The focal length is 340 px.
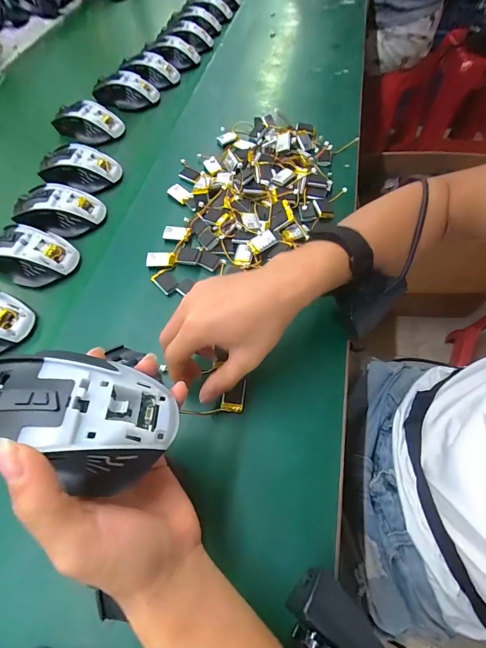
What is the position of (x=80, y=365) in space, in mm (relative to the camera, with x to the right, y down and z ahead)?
(-91, 23, 188)

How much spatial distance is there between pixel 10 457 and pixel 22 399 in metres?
0.032

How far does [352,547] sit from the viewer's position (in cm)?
37.4

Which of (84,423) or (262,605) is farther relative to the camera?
(262,605)

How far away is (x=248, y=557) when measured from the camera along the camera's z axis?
26.3 centimetres

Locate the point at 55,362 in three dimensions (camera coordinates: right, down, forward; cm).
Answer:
(-10.4, 2.1, 18.7)

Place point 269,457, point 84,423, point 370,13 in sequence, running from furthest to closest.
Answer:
point 370,13 → point 269,457 → point 84,423

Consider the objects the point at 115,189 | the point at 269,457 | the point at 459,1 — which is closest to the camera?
the point at 269,457

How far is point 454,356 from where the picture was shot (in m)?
1.124

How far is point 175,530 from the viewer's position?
195 mm

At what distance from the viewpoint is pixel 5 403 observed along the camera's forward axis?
169mm

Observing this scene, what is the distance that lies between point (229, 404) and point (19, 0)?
44.74 inches

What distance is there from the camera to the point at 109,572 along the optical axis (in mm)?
157

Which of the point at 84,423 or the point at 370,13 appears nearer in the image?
the point at 84,423

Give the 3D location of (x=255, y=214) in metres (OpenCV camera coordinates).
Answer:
(0.016, -0.140, 0.432)

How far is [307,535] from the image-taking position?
0.923 feet

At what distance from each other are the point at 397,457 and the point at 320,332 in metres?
0.181

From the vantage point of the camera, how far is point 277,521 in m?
0.287

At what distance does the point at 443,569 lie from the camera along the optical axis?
334mm

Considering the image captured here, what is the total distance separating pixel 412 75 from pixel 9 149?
4.826 ft

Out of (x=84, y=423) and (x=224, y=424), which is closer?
(x=84, y=423)

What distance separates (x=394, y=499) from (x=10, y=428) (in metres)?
0.395

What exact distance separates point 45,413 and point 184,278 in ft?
0.798
